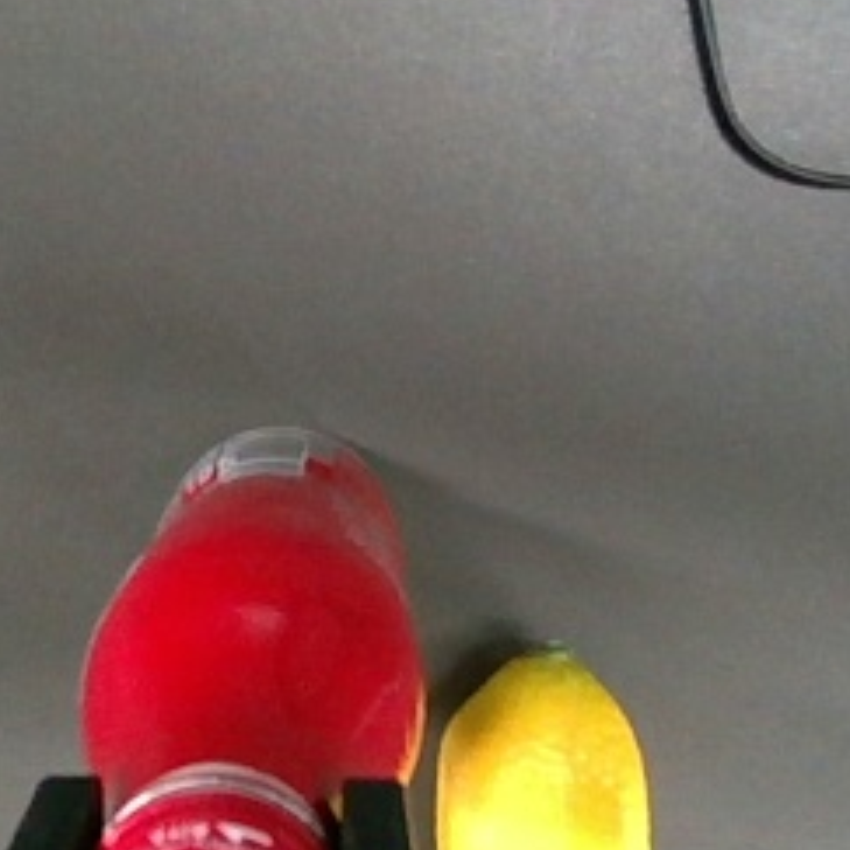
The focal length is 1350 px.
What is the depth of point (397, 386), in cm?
30.2
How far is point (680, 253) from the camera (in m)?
0.30
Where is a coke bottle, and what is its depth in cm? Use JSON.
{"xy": [243, 673], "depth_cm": 16.2}
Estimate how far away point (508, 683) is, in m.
0.29
